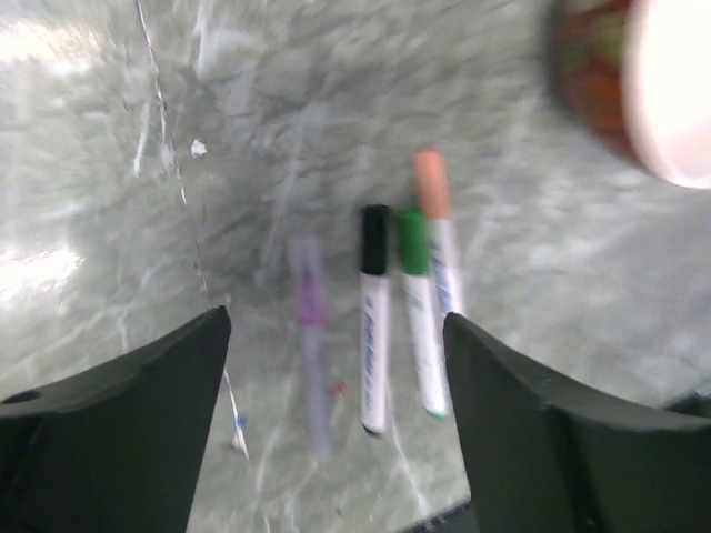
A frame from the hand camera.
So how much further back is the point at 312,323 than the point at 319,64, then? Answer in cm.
3.8
